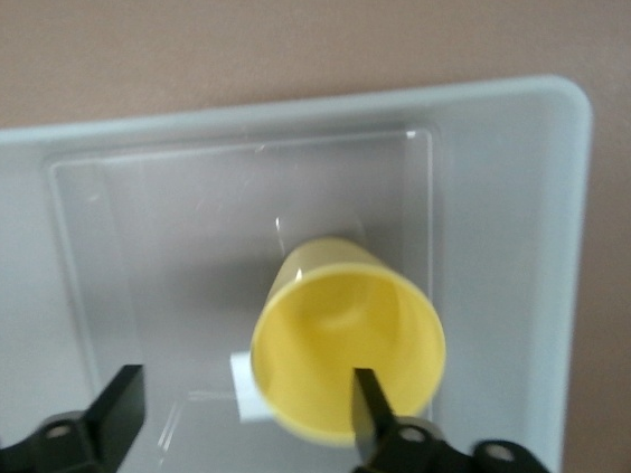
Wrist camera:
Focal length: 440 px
how far sideways is the cup near (346, 337) from the tool tip
1. 0.049 metres right
2. 0.049 metres left
Answer: 1
